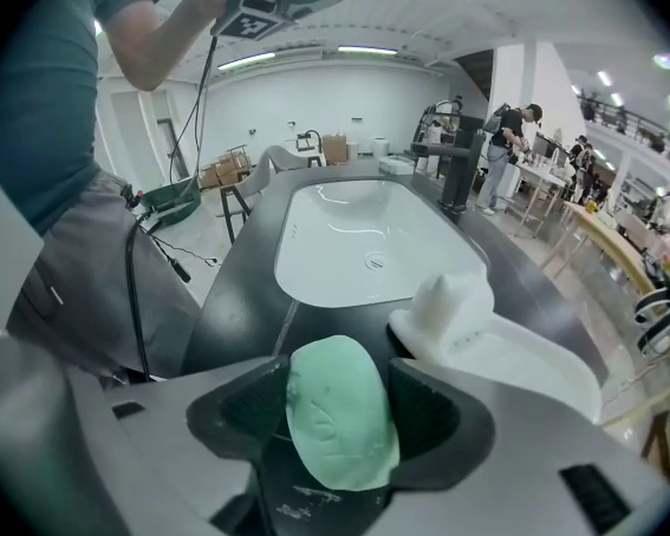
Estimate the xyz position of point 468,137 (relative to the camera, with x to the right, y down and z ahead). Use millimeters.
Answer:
(232, -233, 226)

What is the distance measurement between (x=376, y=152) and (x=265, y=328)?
5289mm

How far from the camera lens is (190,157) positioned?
3.381 m

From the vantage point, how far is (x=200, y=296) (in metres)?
1.277

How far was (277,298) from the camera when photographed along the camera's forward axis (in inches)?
7.24

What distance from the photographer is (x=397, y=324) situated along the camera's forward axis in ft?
0.459

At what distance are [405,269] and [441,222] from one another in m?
0.129

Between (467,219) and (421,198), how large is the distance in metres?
0.118

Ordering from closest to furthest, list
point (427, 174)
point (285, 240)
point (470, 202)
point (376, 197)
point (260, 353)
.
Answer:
point (260, 353)
point (285, 240)
point (376, 197)
point (470, 202)
point (427, 174)

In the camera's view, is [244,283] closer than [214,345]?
No

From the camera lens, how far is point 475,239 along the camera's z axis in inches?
9.74

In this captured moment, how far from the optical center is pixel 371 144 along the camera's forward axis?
4.251 m

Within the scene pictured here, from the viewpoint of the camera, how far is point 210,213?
8.092 ft

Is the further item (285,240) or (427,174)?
(427,174)

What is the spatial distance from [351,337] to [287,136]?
17.698 ft

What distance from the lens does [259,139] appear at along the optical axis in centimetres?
395.5

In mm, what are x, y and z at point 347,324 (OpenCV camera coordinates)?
(12, 51, 155)

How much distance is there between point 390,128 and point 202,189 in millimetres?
5058

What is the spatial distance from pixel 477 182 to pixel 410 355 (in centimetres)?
368.2

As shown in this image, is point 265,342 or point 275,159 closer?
point 265,342

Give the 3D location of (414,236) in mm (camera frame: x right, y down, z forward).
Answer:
(188, -76, 400)

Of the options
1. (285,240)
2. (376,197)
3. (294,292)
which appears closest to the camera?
(294,292)

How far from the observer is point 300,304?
17.6 cm
